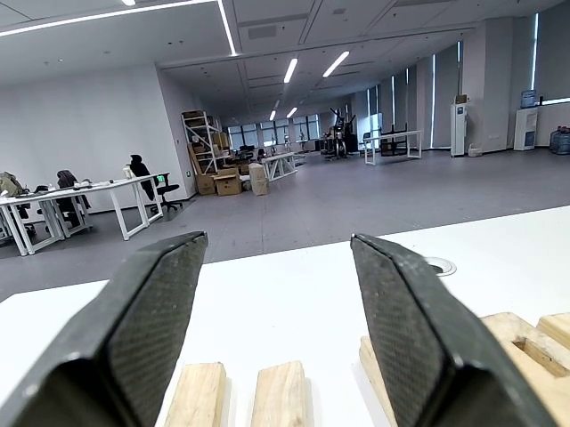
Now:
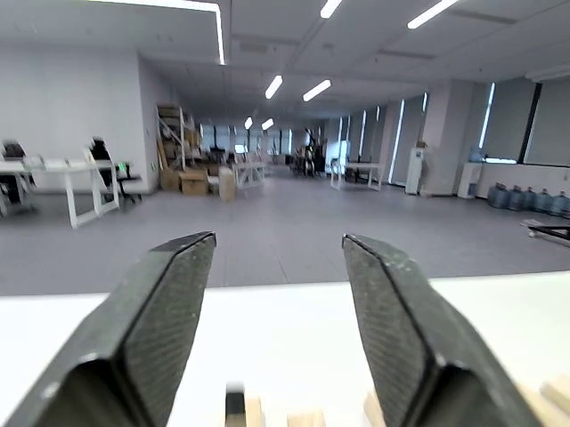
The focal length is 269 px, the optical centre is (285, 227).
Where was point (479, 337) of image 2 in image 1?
on the gripper
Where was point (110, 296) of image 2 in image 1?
on the gripper
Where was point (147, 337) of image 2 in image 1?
on the gripper
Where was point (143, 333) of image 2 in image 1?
on the gripper
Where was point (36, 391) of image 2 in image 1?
on the gripper
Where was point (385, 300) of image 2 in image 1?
on the gripper
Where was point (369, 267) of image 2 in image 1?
on the gripper
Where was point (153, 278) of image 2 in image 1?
on the gripper
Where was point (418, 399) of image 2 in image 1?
on the gripper
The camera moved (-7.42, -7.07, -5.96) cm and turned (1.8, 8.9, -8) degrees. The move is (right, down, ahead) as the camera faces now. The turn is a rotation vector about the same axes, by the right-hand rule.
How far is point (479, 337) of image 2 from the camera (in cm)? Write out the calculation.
Same point in image 1: it moves with the camera, so can't triangulate
Depth by eye ≈ 5.4 cm
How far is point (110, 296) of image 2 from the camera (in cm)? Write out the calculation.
Same point in image 1: it moves with the camera, so can't triangulate
Depth by eye ≈ 6.0 cm
